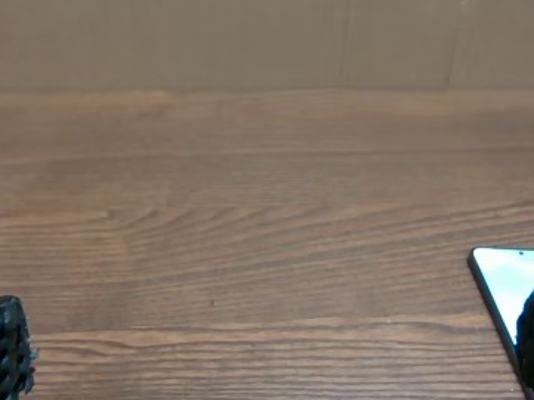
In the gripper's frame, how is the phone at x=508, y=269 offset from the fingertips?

right 17.1 centimetres, down 14.6 centimetres, forward 19.2 centimetres

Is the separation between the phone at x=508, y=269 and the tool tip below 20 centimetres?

no

